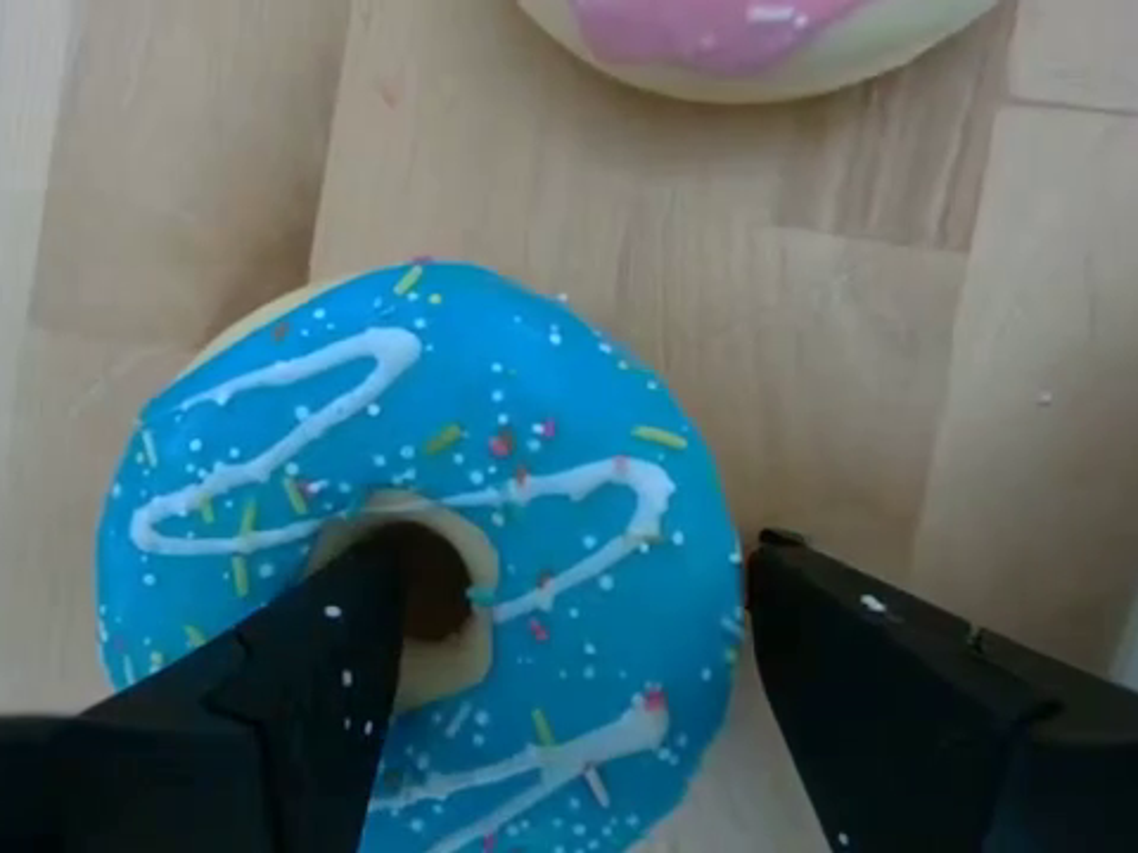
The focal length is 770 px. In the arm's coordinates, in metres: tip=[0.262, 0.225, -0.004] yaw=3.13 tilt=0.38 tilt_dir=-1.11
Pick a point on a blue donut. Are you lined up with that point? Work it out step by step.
Blue donut: at (522, 451)
Going straight down, the gripper lands at: (575, 560)
Gap right in the image ≈ -0.003 m
Gap up in the image ≈ 0.016 m
Image right, in the arm's axes = (cos(yaw), sin(yaw)) = (cos(3.13), sin(3.13)) = (-1.000, 0.012)
Image up, in the arm's axes = (-sin(yaw), cos(yaw)) = (-0.012, -1.000)
Move = gap right * image right + gap up * image up = -0.003 * (-1.000, 0.012) + 0.016 * (-0.012, -1.000) = (0.003, -0.016) m
Target = tip + move = (0.262, 0.225) + (0.003, -0.016) = (0.265, 0.209) m
Length of the move = sqrt(0.003^2 + (-0.016)^2) = 0.016 m
Lined up (within 0.02 m)? 0.016 < 0.02, so yes
